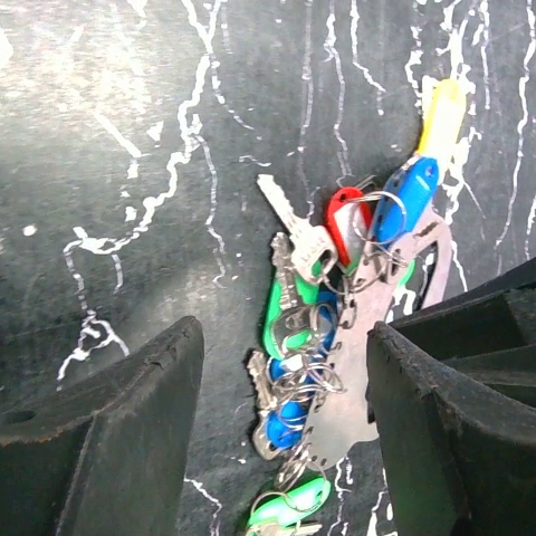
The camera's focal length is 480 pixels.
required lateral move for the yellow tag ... right
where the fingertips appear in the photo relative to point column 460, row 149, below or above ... below
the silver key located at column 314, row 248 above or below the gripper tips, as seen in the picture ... above
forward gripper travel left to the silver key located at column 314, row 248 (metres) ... 0.06
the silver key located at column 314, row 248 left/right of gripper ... right
